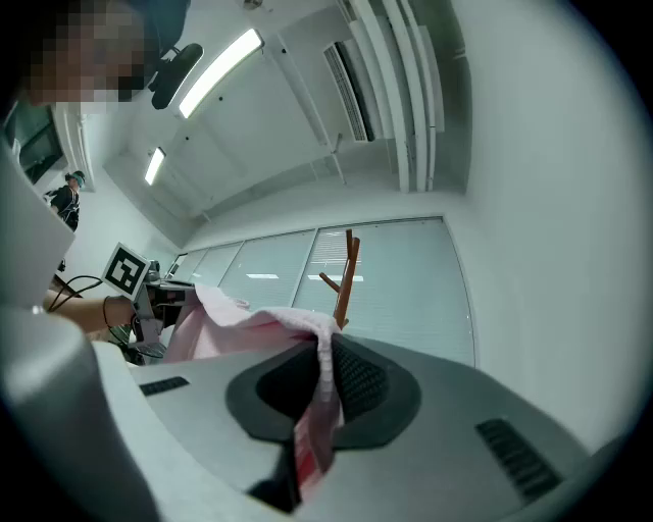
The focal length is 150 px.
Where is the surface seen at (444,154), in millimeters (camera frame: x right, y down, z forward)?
(1294, -1133, 1262)

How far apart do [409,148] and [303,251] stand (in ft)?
4.043

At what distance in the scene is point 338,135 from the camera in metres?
1.527

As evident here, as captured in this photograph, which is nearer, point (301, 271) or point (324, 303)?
point (324, 303)

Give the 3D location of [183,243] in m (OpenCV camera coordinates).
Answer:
(-3.192, -0.320, 2.715)

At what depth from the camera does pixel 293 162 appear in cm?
187.4

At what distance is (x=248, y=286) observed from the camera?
1224 mm

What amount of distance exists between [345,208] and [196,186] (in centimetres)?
299.9

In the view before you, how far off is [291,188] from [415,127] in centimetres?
179.3

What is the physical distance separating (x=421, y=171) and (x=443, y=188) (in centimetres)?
28.9

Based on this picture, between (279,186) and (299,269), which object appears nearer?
(299,269)

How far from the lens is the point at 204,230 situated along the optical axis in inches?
100.76

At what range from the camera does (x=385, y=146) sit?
1505 mm

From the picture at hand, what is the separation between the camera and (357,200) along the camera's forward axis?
1442 millimetres

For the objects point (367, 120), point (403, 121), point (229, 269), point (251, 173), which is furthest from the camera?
point (251, 173)

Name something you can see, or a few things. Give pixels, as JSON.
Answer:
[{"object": "cloth", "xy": [318, 399]}, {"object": "rack", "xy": [345, 274]}]

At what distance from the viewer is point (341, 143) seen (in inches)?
62.96

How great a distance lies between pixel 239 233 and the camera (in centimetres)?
185.0
